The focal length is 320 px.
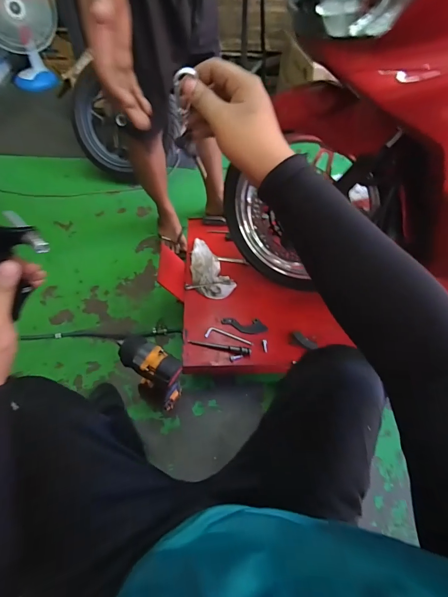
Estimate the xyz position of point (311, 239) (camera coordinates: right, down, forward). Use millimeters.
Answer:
(91, -61, 328)

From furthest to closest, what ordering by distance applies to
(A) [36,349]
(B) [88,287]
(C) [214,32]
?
(B) [88,287] > (A) [36,349] > (C) [214,32]

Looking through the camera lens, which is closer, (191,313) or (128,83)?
(128,83)

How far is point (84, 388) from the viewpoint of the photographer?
0.964 m

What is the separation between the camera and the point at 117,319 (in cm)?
109.9

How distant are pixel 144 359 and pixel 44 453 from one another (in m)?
0.343

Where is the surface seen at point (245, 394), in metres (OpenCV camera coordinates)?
(0.069, 0.300, 0.990)

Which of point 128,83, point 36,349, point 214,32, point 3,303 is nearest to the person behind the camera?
point 3,303

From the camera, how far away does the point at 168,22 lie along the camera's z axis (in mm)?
708

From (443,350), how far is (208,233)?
0.961m

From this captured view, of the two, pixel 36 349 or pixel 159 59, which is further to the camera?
pixel 36 349

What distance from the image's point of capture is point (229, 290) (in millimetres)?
1003

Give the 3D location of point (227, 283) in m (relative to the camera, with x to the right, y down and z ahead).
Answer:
(0.011, -0.049, 1.013)

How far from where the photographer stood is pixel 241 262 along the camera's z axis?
1.083 m

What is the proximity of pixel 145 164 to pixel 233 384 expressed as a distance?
0.785 meters

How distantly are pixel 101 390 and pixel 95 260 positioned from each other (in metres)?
0.556

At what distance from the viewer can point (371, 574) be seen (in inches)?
9.85

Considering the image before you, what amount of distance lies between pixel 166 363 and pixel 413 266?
0.584 meters

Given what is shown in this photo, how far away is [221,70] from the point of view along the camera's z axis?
318 mm

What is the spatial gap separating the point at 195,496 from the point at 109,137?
154.5cm

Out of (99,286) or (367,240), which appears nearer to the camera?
(367,240)

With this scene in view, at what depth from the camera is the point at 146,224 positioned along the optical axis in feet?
4.526

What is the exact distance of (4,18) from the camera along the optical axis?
1.817 m
